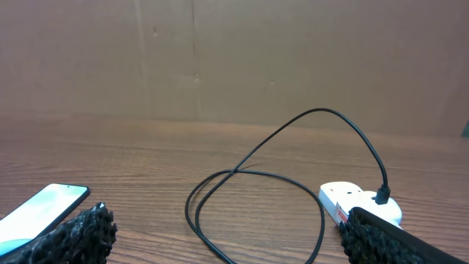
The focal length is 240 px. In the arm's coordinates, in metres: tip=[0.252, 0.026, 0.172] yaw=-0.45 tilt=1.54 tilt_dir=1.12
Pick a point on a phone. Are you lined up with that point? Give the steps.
Phone: pixel (31, 221)
Spot straight below the gripper: below the picture
Gap right in the picture ≈ -0.270 m
Gap up in the picture ≈ 0.159 m
Picture right, in the arm's axes = (cos(yaw), sin(yaw)) = (cos(-0.45), sin(-0.45)) = (0.900, -0.435)
Picture up, in the arm's axes = (-sin(yaw), cos(yaw)) = (0.435, 0.900)
Move = gap right × picture right + gap up × picture up = -0.270 × (0.900, -0.435) + 0.159 × (0.435, 0.900) = (-0.174, 0.261) m
Target = tip + move = (0.252, 0.026) + (-0.174, 0.261) = (0.078, 0.287) m
Length of the move = √((-0.174)² + 0.261²) = 0.314 m
Lined up (within 0.02 m)? 0.314 ≥ 0.02, so no
